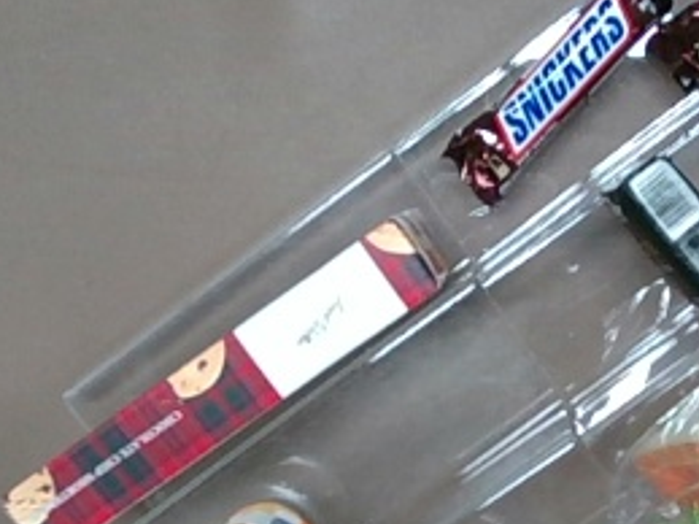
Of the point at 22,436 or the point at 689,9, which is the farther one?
the point at 22,436

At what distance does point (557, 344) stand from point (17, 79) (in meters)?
0.34

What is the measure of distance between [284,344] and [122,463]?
0.10m

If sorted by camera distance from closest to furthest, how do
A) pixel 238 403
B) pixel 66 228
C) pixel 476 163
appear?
pixel 238 403
pixel 476 163
pixel 66 228

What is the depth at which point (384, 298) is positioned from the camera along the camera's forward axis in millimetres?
491

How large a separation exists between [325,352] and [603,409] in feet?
0.59

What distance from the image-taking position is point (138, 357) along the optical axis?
62.3cm

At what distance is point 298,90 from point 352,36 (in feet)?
0.14

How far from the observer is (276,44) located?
23.90 inches

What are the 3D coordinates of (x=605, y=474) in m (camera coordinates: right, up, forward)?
(0.147, -0.121, 0.579)

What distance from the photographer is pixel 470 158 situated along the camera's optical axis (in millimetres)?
552

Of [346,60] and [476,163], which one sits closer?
[476,163]

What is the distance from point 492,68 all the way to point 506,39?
0.057 feet

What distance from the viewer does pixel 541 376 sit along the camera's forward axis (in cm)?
58.4

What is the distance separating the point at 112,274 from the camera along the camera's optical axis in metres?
0.63

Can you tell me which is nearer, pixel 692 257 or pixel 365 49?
pixel 692 257

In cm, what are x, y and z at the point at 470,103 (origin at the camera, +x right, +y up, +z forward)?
(6.8, 8.6, 58.7)

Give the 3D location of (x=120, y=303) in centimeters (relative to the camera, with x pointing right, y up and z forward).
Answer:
(-12.9, -2.6, 62.7)

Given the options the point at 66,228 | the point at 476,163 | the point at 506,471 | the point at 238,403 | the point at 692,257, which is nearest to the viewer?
the point at 692,257

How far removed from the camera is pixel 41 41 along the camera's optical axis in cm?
62.8

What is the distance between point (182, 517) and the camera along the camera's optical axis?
0.62 metres

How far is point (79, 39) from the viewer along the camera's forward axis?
0.62 metres

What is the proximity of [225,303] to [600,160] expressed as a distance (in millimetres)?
226
